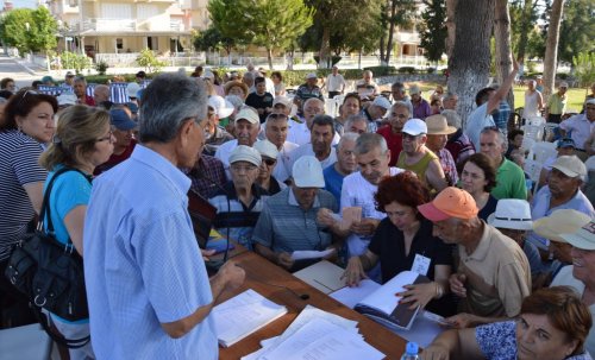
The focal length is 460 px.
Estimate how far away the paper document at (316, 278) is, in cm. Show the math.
Opposite edges: (293, 273), (344, 286)
Physical size: about 31.2 cm
Apparent size = sqrt((344 - 293)^2 + (286 - 273)^2) = 53 px
Distance from the camera = focal length * physical size / apparent size = 460 * 31.2 / 53 = 270.8 cm
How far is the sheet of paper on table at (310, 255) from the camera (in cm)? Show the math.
Opposite edges: (291, 255), (332, 252)
Physical size: about 27.4 cm
Apparent size = sqrt((332 - 291)^2 + (255 - 252)^2) = 41 px
Distance from the camera = focal length * physical size / apparent size = 460 * 27.4 / 41 = 307.4 cm
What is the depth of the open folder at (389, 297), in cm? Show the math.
Opposite edges: (413, 271), (386, 326)
Physical size: about 28.6 cm
Apparent size = sqrt((413 - 386)^2 + (326 - 271)^2) = 61 px
Distance from the camera = focal length * physical size / apparent size = 460 * 28.6 / 61 = 215.7 cm
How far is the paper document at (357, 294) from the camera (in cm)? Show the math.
Opposite edges: (329, 295), (380, 285)
Physical size: about 28.4 cm
Apparent size = sqrt((380 - 329)^2 + (295 - 285)^2) = 52 px
Distance from the camera = focal length * physical size / apparent size = 460 * 28.4 / 52 = 251.2 cm
